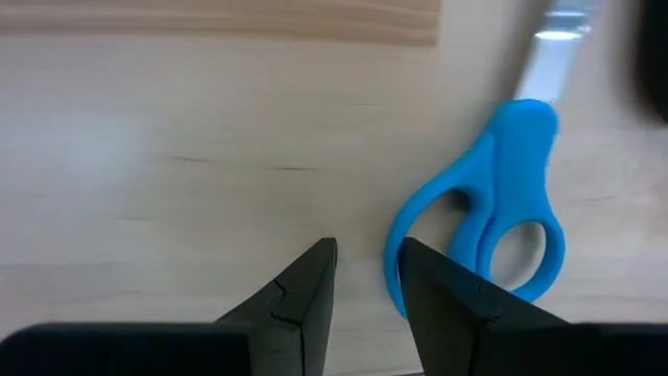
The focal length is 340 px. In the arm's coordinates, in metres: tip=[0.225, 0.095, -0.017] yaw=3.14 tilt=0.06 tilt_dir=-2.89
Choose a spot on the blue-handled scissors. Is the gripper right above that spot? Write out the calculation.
Blue-handled scissors: pixel (491, 218)
Where the gripper would land: (367, 246)
Error right in the image: about 0.038 m
Error up in the image: about 0.011 m
Image right, in the arm's axes = (cos(yaw), sin(yaw)) = (cos(3.14), sin(3.14)) = (-1.000, 0.002)
Image up, in the arm's axes = (-sin(yaw), cos(yaw)) = (-0.002, -1.000)
Move = error right * image right + error up * image up = 0.038 * (-1.000, 0.002) + 0.011 * (-0.002, -1.000) = (-0.038, -0.011) m
New position = tip + move = (0.225, 0.095) + (-0.038, -0.011) = (0.187, 0.084) m
Length of the move = sqrt((-0.038)^2 + (-0.011)^2) = 0.040 m
Lined up (within 0.02 m)? 0.040 >= 0.02, so no
